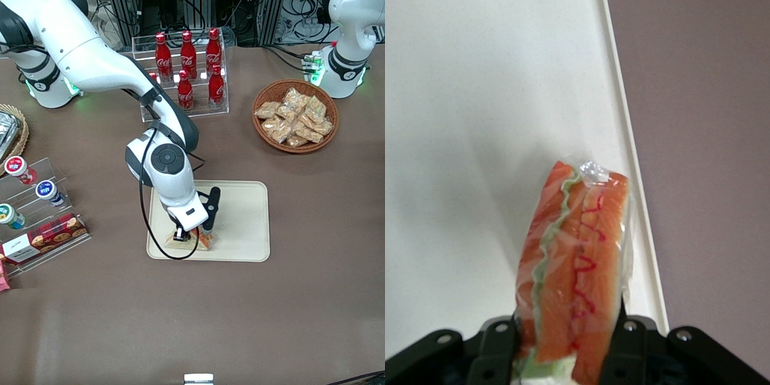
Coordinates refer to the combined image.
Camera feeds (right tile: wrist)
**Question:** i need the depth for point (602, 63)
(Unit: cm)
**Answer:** 24.2

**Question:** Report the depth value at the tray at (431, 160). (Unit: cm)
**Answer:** 23.1

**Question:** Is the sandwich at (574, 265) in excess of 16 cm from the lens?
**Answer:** no

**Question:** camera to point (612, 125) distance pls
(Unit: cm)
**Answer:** 24.4

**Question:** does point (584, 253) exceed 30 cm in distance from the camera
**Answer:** no

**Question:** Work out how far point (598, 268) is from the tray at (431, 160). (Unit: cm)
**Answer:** 16.8

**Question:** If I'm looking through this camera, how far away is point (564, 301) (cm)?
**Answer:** 11.4

